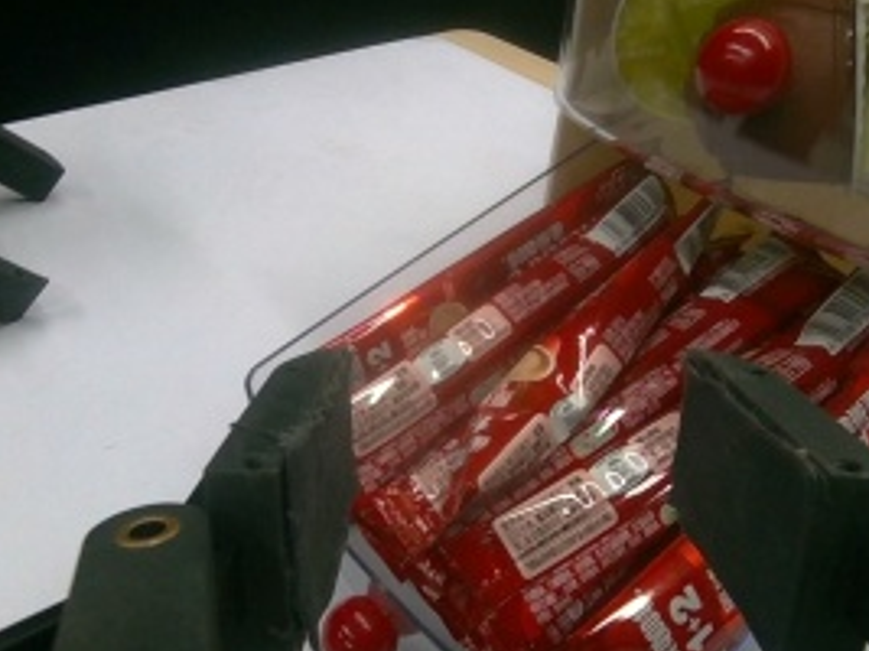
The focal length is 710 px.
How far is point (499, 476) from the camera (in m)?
0.152
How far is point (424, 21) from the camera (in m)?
0.699
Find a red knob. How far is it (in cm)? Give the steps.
Position in the image: (746, 50)
Endpoints: (743, 17), (743, 112)
Apparent size = 112 - 17 = 95 px
Actual size ≈ 1.7 cm
Depth = focal length · actual size / apparent size = 710 · 1.7 / 95 = 12.7 cm
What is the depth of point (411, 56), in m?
0.511
